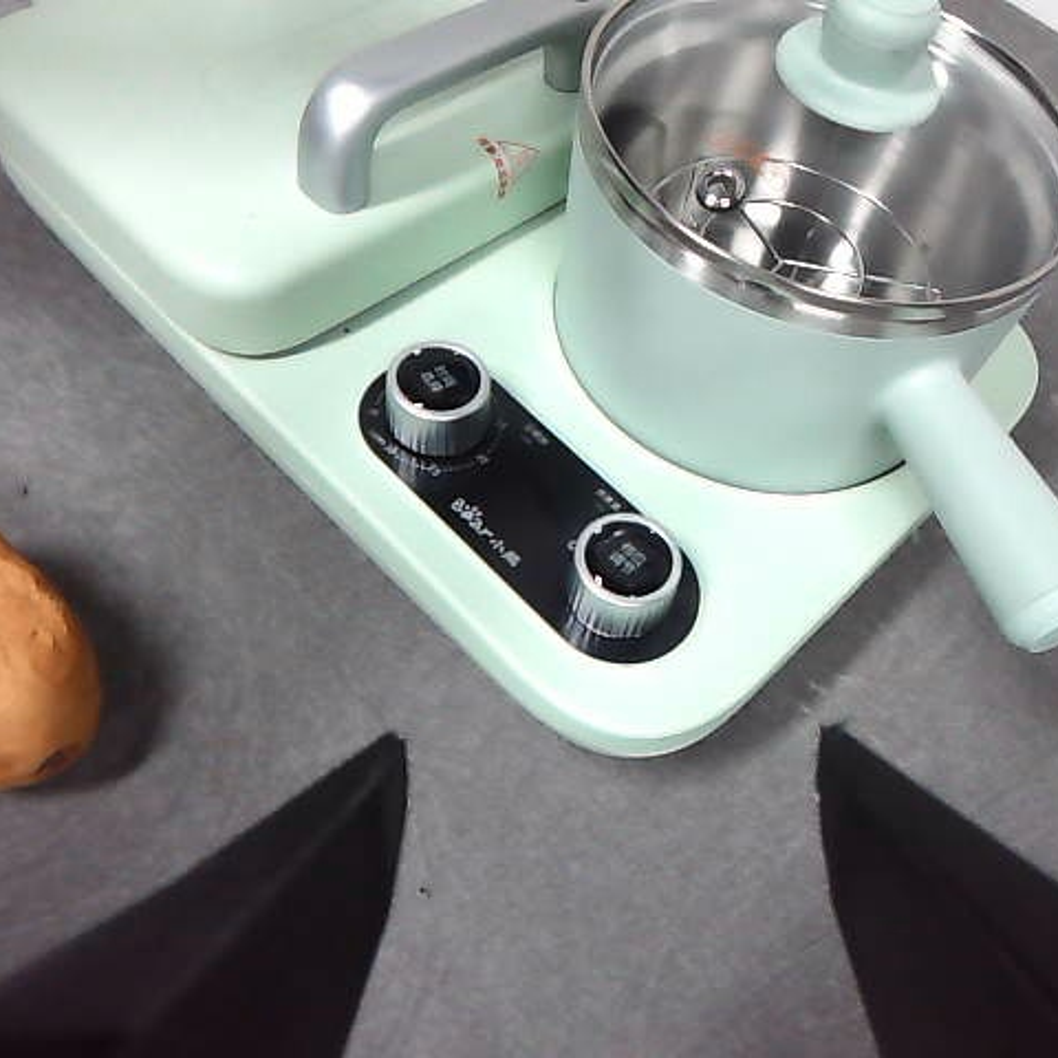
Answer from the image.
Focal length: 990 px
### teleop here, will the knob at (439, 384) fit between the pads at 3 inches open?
yep

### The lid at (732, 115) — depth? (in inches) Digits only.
14.2

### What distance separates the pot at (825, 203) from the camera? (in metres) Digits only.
0.373

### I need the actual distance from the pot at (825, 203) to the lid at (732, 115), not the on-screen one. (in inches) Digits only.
1.9

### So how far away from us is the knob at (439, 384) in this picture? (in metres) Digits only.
0.316

